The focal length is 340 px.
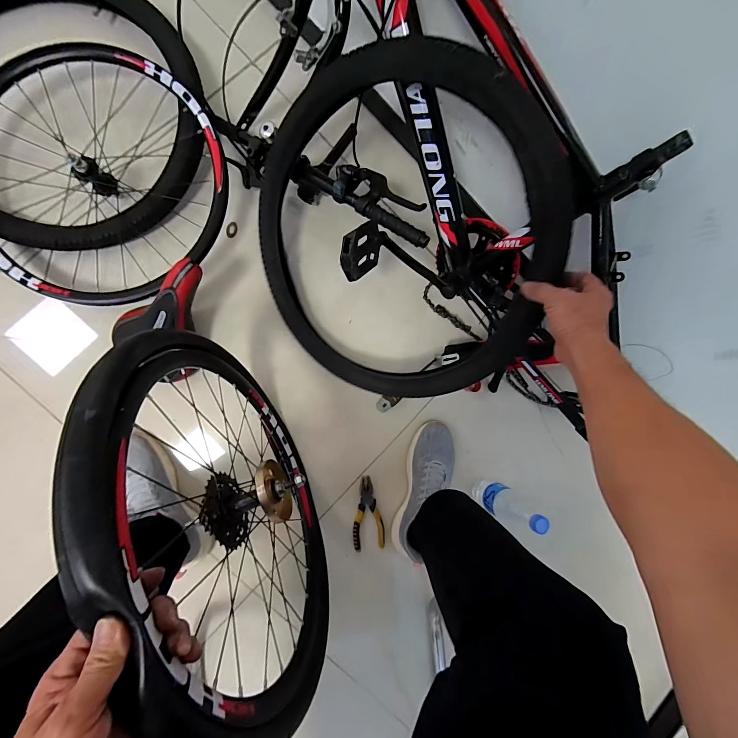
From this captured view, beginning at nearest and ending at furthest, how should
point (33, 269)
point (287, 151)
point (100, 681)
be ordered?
1. point (100, 681)
2. point (287, 151)
3. point (33, 269)

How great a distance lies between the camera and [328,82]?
0.50m

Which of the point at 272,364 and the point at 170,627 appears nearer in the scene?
the point at 170,627

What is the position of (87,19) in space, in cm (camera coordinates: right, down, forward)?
(-53.0, -65.7, 64.2)

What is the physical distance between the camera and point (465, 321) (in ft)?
2.60

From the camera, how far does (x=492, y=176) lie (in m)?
0.65

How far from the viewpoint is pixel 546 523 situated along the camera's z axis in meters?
0.59

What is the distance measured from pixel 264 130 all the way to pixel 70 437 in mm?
584

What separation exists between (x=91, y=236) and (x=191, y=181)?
213 millimetres

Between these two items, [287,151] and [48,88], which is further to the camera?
[48,88]

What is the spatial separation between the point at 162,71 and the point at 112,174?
0.20m

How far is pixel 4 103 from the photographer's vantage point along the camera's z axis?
0.60m

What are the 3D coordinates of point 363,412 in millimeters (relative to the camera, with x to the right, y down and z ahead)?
(-12, 95, 744)

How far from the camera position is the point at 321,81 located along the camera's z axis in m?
0.51

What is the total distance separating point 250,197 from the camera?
2.315 ft

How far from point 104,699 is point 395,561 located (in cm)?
80.6

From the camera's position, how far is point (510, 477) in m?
0.74

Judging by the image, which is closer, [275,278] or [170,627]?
[170,627]

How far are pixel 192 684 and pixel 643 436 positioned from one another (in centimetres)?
43.3

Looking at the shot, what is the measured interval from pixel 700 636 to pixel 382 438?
22.71 inches

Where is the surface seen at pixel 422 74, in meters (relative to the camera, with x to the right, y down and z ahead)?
(0.070, -0.387, 0.449)

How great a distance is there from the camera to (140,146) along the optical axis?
2.161ft

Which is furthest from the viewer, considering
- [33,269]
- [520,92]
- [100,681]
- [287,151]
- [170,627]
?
[33,269]
